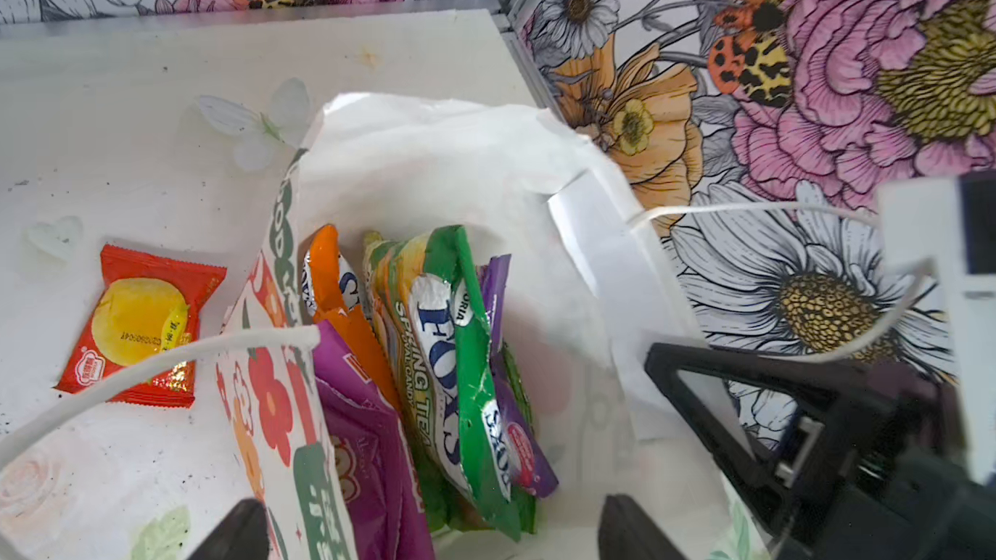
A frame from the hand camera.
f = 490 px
Q1. If you reflected this image in a mirror held along its side edge, would the reflection show the orange-topped packet at [336, 290] to the left or right of the red-yellow packet at [143, 336]?
(a) left (b) right
A1. a

Q2. If something were placed exactly halfway between the red-yellow packet at [143, 336] and the orange-topped packet at [336, 290], would it appear to the left of the red-yellow packet at [143, 336]?
(a) no (b) yes
A2. a

